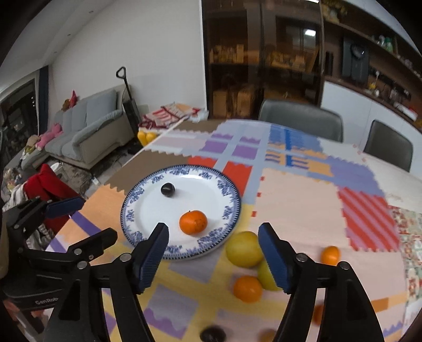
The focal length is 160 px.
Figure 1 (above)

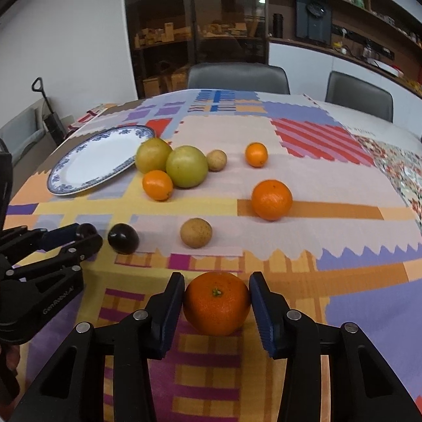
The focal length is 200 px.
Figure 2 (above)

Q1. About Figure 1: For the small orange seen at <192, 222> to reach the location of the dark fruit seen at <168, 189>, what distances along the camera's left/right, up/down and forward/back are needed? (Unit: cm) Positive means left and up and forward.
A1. (5.6, 4.3, 7.5)

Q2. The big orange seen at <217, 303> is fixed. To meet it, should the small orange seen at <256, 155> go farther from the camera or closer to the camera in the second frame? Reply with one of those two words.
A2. closer

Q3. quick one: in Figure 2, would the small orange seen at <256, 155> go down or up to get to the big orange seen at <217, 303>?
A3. down

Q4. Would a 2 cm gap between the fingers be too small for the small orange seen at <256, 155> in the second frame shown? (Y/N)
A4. Y

